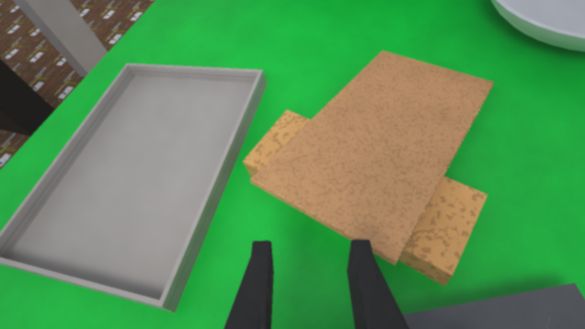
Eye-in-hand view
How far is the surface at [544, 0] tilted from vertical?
90 degrees
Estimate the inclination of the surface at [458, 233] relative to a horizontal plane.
0 degrees
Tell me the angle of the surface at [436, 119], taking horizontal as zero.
11 degrees
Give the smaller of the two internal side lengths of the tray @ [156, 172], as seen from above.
110 mm
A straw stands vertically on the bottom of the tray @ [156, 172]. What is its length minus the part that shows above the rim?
11 mm
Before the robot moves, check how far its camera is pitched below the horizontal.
56 degrees
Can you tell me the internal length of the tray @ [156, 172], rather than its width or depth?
150 mm
